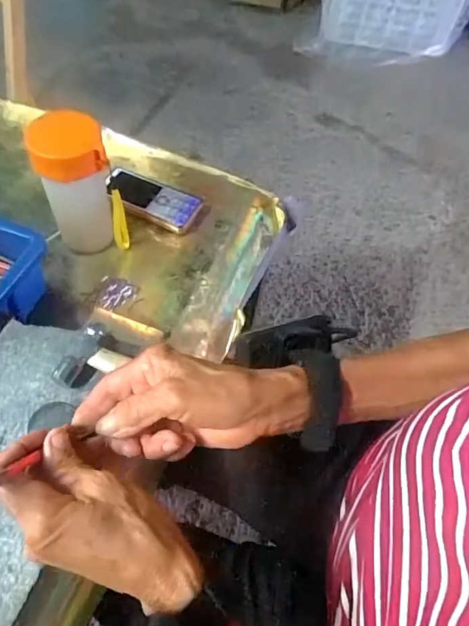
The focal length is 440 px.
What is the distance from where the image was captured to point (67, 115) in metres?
0.407

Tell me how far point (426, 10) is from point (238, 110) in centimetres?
80.4

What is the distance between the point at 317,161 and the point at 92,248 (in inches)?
46.48

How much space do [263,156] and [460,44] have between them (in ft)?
3.235

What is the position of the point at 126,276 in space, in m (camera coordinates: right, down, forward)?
(-0.123, -0.039, 0.500)

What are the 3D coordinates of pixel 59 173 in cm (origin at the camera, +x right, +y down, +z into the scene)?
(-16.2, -12.7, 41.2)

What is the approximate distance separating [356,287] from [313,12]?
48.63 inches

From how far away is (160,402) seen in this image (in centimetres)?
25.4

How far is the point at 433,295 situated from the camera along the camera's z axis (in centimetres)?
123.7

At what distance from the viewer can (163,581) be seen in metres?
0.205

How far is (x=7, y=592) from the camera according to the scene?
0.256 metres

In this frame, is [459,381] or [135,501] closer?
[135,501]

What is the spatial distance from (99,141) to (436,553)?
41.5cm

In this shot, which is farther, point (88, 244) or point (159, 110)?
point (159, 110)

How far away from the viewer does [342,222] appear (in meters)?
1.367

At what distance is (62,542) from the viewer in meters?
0.200

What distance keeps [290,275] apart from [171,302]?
789 millimetres

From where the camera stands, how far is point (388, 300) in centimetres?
121.1

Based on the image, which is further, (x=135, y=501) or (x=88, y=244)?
(x=88, y=244)

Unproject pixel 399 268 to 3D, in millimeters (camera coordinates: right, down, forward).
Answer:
(443, -115, 1277)

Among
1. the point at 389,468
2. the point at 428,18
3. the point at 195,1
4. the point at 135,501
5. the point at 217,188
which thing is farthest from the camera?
the point at 195,1

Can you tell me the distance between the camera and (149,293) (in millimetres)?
490

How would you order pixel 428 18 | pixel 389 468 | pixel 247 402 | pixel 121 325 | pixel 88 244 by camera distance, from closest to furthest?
pixel 247 402 → pixel 389 468 → pixel 121 325 → pixel 88 244 → pixel 428 18
